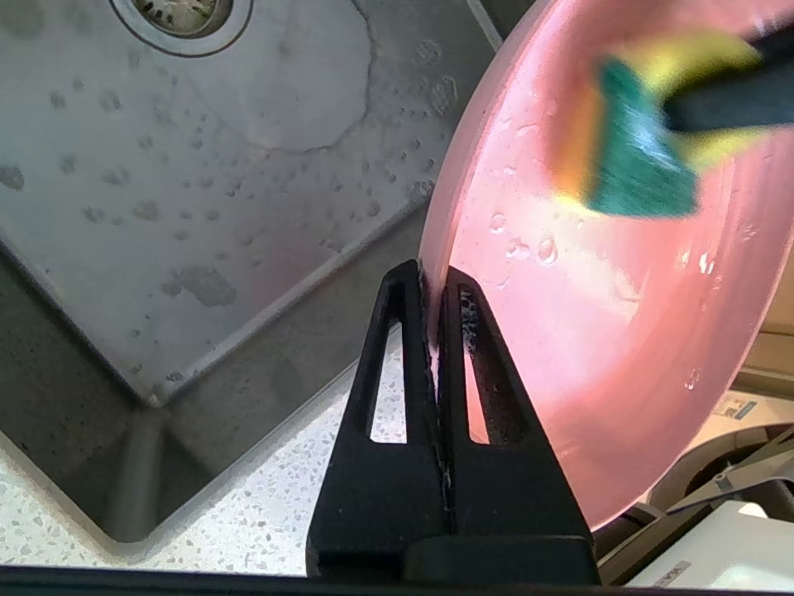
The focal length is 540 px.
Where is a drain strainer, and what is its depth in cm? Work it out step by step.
Pixel: (188, 27)
Opposite edges: (128, 28), (243, 28)
Size in the image = 243 − 128 = 115 px
Actual size ≈ 9.4 cm
Depth = focal length × actual size / size in the image = 540 × 9.4 / 115 = 44.1 cm
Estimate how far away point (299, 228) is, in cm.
48.7
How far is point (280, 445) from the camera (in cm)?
27.5
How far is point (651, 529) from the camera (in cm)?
44.9
